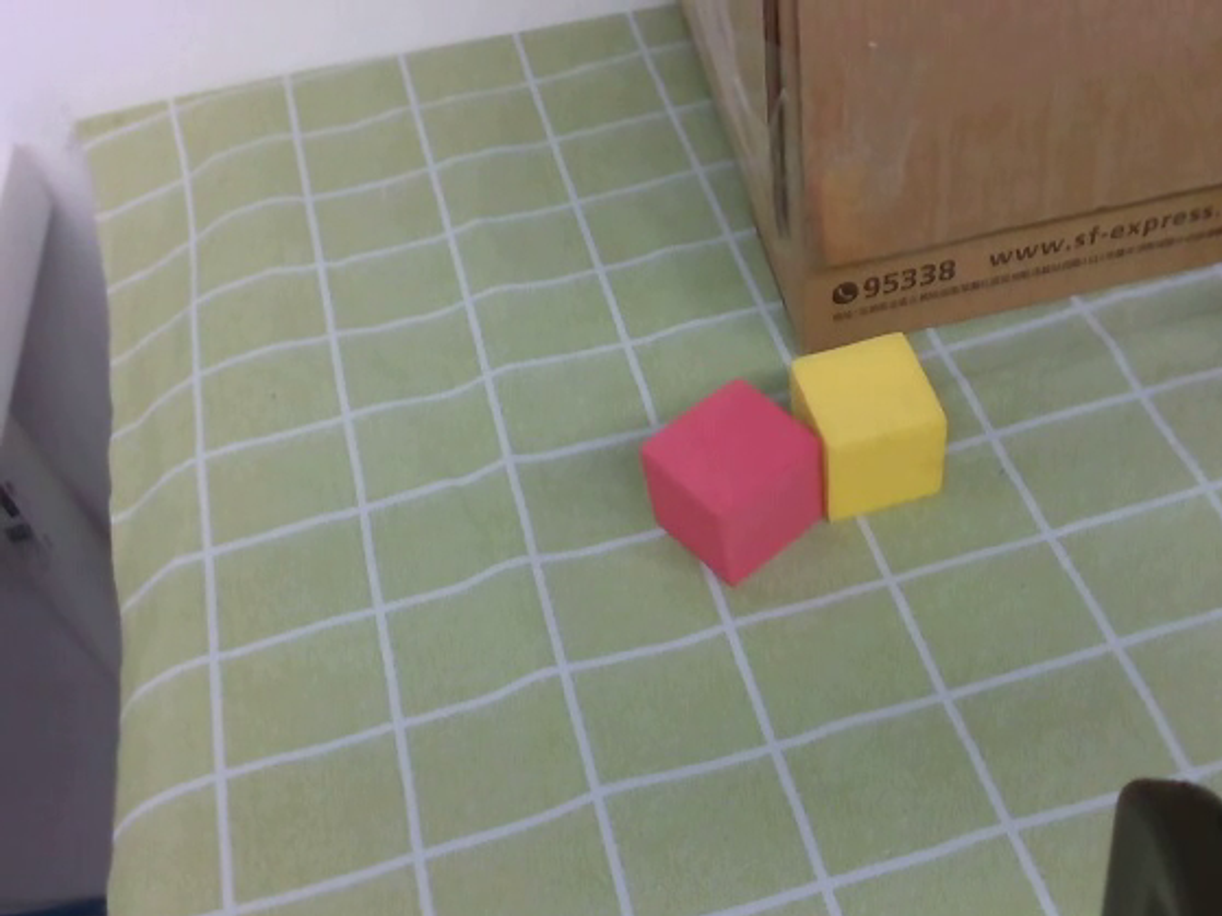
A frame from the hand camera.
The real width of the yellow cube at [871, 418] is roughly 4cm.
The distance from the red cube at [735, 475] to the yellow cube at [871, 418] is 4cm.
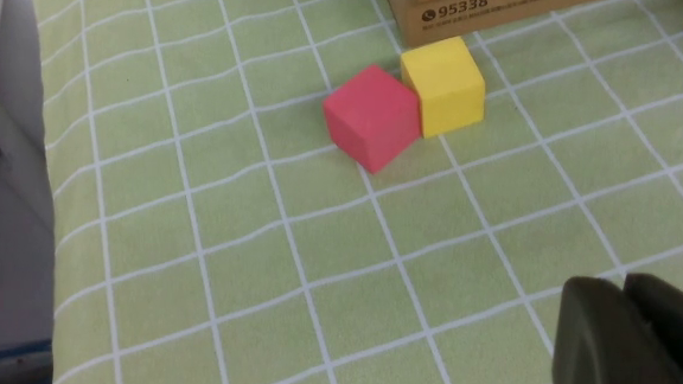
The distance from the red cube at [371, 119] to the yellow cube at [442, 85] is 4cm.
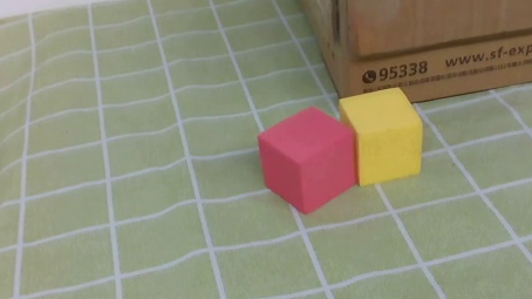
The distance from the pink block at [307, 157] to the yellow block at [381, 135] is 5cm.
